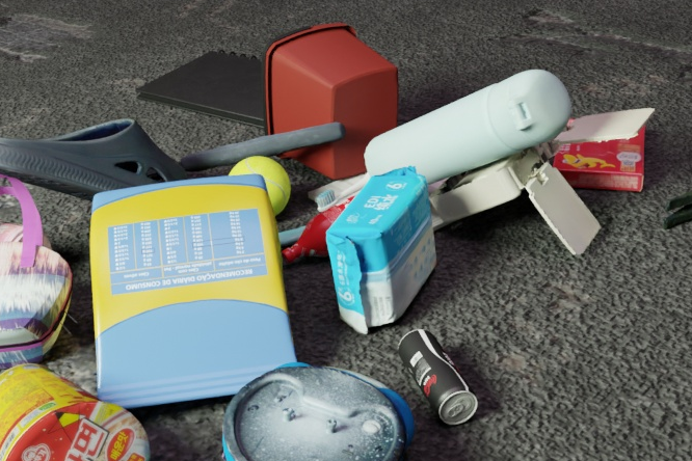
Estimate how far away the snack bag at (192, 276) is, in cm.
77.9
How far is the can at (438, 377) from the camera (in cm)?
71.1
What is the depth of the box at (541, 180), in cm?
90.2
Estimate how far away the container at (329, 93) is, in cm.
106.5
